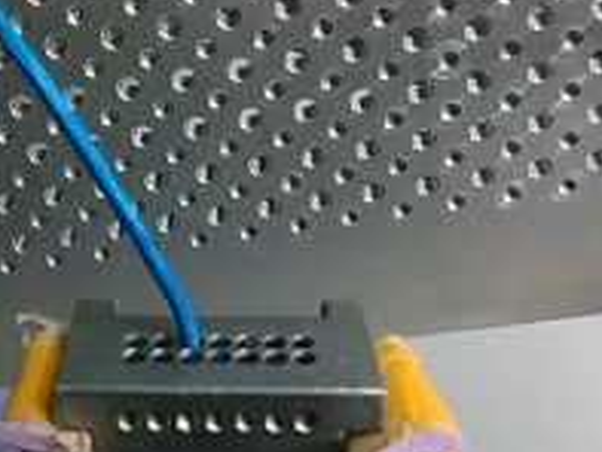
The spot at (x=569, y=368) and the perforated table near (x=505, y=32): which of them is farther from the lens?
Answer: The spot at (x=569, y=368)
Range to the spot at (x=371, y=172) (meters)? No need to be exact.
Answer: 0.33 m
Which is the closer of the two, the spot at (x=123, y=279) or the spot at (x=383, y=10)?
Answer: The spot at (x=383, y=10)
